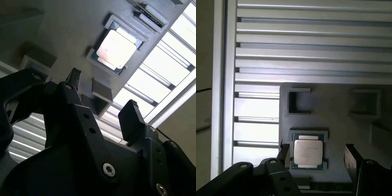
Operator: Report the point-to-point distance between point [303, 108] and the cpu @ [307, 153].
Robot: about 2.7 in
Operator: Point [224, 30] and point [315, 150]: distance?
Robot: about 9.3 in
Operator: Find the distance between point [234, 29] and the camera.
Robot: about 10.3 in
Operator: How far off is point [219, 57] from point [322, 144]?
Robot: about 8.3 in
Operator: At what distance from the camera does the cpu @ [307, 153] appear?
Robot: about 9.3 in
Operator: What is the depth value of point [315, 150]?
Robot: about 9.3 in
